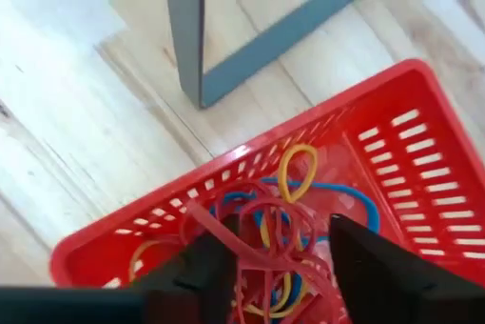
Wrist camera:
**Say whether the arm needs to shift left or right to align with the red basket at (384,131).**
For the red basket at (384,131), it's right.

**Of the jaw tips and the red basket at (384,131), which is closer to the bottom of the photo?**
The jaw tips are nearer the bottom of the photo than the red basket at (384,131).

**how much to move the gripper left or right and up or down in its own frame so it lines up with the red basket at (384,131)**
You'd move 5 centimetres to the right and 2 centimetres up.

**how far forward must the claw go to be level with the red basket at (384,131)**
5 centimetres from the fingertips.

